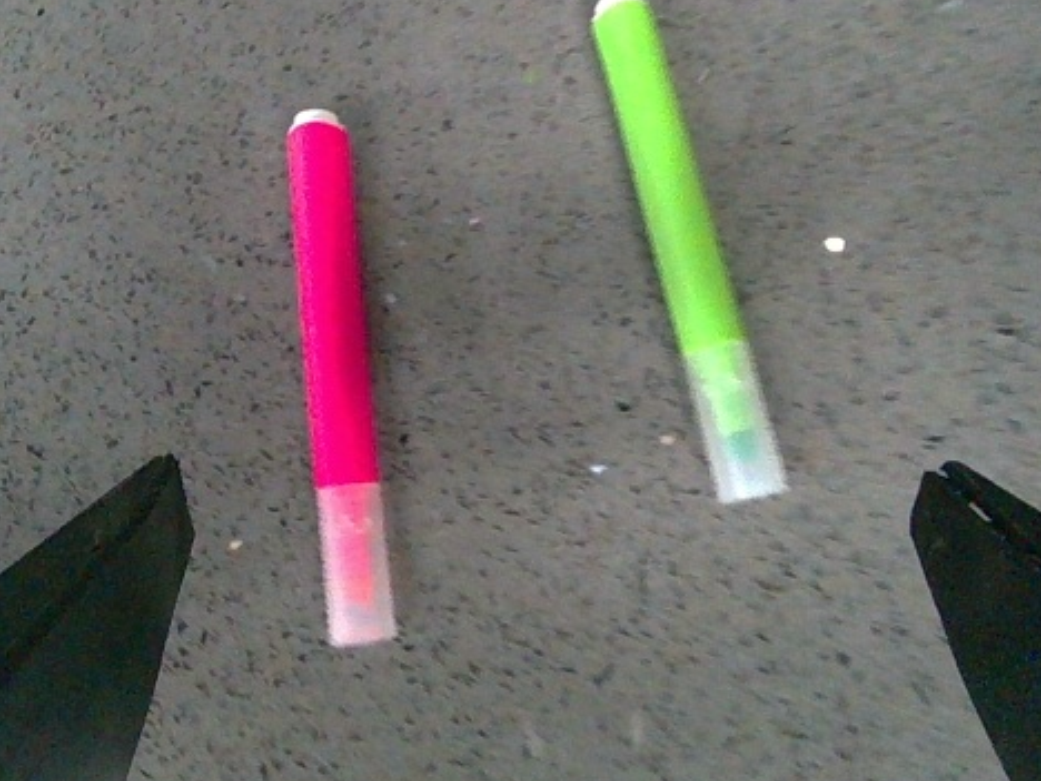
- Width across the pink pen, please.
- 1.5 cm wide.
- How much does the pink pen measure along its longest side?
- My estimate is 12.7 cm.
